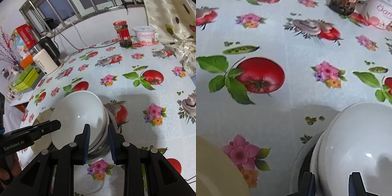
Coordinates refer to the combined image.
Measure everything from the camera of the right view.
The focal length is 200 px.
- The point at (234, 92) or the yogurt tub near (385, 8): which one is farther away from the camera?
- The yogurt tub near (385, 8)
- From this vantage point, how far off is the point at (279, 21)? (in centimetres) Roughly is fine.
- 36 centimetres
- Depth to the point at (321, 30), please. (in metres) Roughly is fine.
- 0.38 metres
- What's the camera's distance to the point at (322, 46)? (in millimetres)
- 340 millimetres
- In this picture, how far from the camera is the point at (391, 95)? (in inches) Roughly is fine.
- 12 inches
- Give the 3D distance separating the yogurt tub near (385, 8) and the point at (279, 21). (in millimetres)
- 271 millimetres
